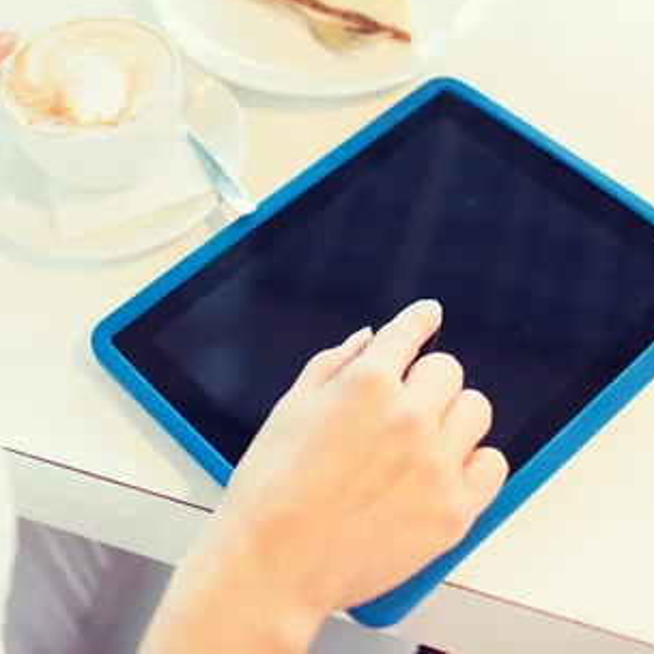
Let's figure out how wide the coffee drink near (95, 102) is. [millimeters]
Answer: 93
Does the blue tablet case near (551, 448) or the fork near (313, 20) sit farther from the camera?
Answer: fork
